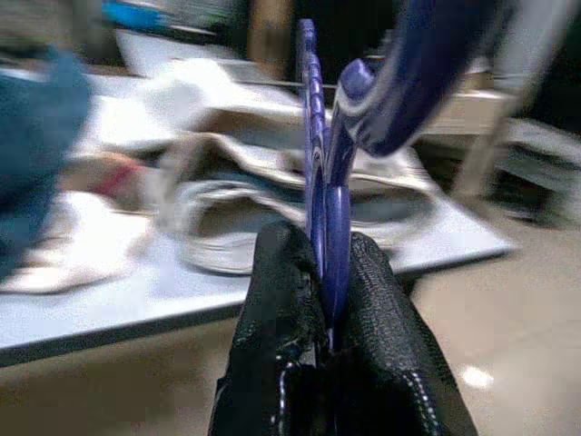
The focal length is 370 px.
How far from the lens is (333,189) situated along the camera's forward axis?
70 millimetres

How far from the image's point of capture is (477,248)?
0.378 m

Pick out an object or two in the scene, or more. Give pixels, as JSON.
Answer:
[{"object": "purple hanger", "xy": [318, 182]}]

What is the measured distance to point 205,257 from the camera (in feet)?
0.931

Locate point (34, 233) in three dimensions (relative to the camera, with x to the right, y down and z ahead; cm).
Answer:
(-17.8, 1.4, 26.0)

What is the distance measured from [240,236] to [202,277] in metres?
0.049

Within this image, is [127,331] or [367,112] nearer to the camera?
[367,112]

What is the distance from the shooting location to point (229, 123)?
378 mm

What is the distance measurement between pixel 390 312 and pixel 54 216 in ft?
0.950

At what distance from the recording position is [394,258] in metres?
0.333

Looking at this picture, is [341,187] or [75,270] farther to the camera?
[75,270]

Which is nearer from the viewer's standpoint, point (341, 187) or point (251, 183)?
point (341, 187)

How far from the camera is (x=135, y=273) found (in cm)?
28.0

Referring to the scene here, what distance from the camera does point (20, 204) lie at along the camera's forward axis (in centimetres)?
26.2

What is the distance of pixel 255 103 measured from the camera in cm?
36.2

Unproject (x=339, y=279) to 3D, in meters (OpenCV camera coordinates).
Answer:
(0.010, 0.012, 0.069)

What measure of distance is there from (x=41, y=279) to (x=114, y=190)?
9.8 centimetres

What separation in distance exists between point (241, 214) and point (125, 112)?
29.0cm
